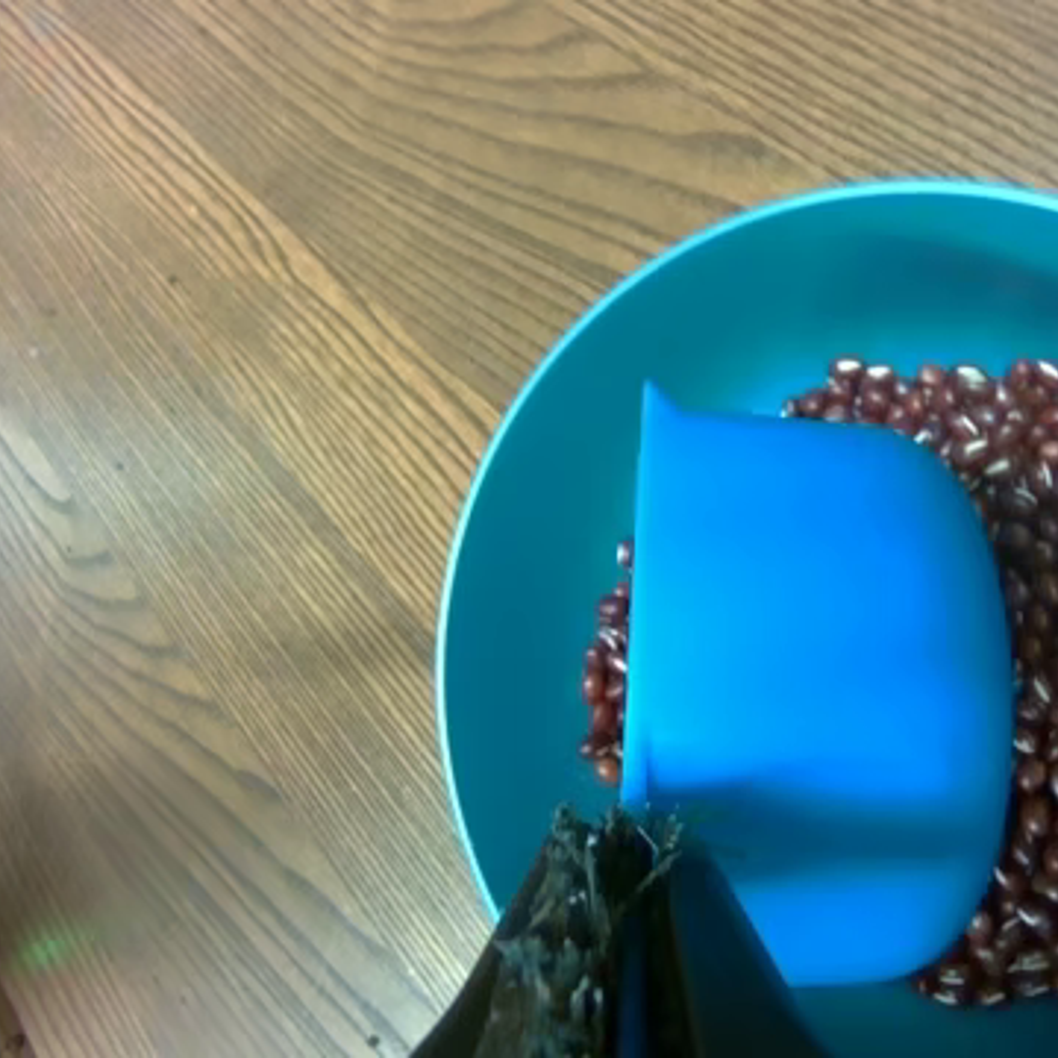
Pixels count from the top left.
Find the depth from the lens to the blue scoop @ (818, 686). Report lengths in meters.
The camera is 0.107 meters from the blue scoop @ (818, 686).
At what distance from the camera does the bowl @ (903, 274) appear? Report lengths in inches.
Around 7.1 inches.
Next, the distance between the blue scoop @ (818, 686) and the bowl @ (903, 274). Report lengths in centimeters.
Around 10.4 centimeters, point to point.
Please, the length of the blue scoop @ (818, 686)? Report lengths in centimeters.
I'd put the blue scoop @ (818, 686) at 7.3 centimeters.
